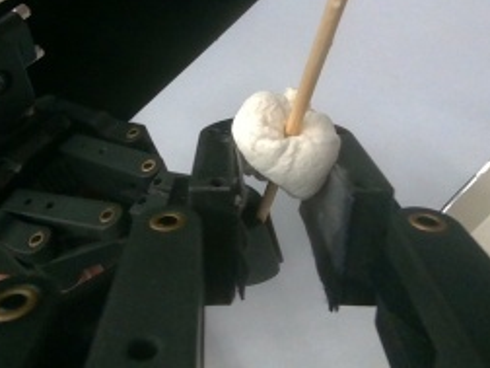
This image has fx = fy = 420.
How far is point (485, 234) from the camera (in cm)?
18.3
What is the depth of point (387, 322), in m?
0.072
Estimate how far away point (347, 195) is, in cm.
7.6
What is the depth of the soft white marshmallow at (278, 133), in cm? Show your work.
Physical span ≈ 2.3 cm
Opposite edges: (241, 105), (329, 173)
Span in pixels = √((329 - 241)² + (173 - 105)²) = 111 px
Distance from the camera = focal length · physical span / span in pixels = 420 · 2.3 / 111 = 8.7 cm
